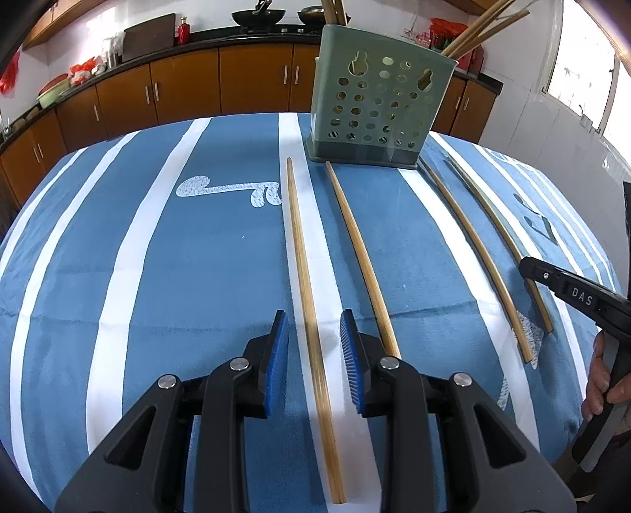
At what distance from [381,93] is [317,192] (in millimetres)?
115

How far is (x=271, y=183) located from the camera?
20.6 cm

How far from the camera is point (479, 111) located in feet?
4.180

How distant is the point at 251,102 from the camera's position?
1.087m

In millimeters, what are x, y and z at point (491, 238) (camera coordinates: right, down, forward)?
(178, -17, 198)

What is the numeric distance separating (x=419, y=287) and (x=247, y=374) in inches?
4.89

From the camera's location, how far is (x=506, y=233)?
0.203 metres

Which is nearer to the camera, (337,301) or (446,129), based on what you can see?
(337,301)

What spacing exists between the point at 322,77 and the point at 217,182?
133 mm

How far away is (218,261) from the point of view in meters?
0.150

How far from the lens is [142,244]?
0.150 m

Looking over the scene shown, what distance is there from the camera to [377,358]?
0.273ft

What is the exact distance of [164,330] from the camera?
0.115 m

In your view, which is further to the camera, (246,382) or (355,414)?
(355,414)

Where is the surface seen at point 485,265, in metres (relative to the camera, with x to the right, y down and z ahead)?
(0.148, 0.008, 0.173)

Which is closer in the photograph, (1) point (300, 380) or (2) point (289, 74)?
(1) point (300, 380)

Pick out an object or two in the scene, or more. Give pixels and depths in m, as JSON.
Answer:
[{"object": "green perforated utensil holder", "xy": [378, 106], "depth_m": 0.194}, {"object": "blue striped tablecloth", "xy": [196, 276], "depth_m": 0.140}]
